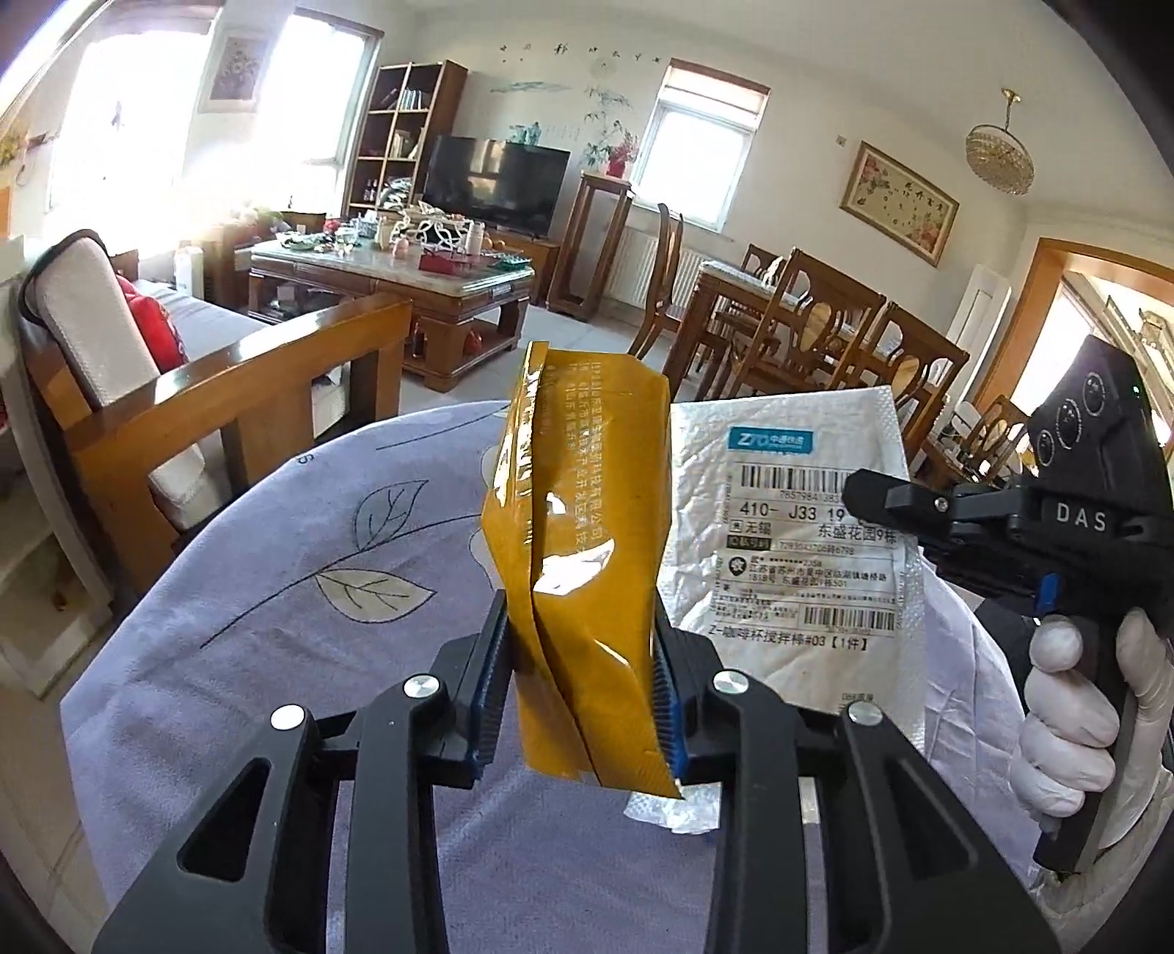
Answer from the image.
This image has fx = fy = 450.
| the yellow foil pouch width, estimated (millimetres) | 39 |
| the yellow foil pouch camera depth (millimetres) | 111 |
